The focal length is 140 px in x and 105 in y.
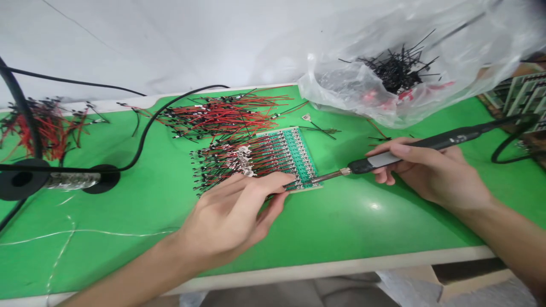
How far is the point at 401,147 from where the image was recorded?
14.3cm

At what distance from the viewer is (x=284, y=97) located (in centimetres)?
24.2

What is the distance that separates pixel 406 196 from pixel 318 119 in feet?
0.66

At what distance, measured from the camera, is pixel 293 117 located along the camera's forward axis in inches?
9.26

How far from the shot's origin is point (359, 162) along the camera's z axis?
0.17 metres

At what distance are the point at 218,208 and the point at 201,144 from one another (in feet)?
0.51

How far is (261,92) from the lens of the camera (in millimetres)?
247

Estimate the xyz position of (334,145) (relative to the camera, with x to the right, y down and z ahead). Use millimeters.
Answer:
(100, -20, 220)

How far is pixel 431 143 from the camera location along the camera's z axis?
0.491 feet

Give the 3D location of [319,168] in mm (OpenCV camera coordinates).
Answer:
(73, 29, 211)

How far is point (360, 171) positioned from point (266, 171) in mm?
120

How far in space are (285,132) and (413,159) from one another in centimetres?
15.3

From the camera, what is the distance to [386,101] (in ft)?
0.58

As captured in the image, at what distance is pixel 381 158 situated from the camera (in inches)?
6.17

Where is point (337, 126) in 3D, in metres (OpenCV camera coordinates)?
(0.109, -0.062, 0.229)

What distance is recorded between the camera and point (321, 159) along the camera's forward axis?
21.5cm
